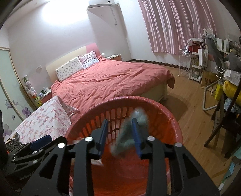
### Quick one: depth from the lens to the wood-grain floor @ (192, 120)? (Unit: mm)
787

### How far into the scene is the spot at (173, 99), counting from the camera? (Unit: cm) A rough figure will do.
114

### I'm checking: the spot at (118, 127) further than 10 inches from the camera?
yep

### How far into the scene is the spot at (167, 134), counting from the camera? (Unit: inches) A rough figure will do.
7

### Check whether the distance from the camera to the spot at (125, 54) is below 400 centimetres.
yep

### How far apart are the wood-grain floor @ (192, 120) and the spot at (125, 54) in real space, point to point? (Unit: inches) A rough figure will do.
108

